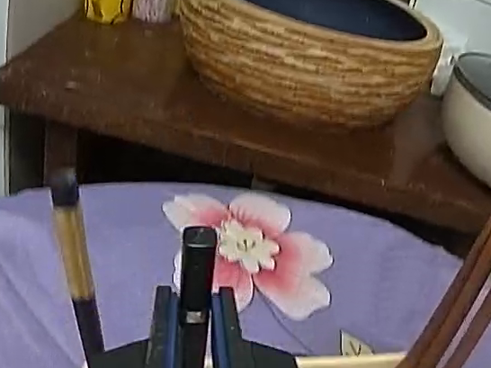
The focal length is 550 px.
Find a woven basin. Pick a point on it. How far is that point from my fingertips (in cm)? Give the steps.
Where the fingertips would meet: pixel (190, 305), depth ~ 13.1 cm
Woven basin: pixel (289, 42), depth ~ 61.8 cm
Ahead = object depth - fingertip depth = 61.8 - 13.1 = 48.7 cm
Right of the fingertips ~ 11.2 cm
Down from the fingertips ~ -17.0 cm
Total distance = sqrt(ahead**2 + right**2 + down**2) = sqrt(48.7**2 + 11.2**2 + (-17.0)**2) = 52.8 cm
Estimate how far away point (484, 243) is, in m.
0.201
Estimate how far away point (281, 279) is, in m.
0.464
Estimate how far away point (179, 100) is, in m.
0.718
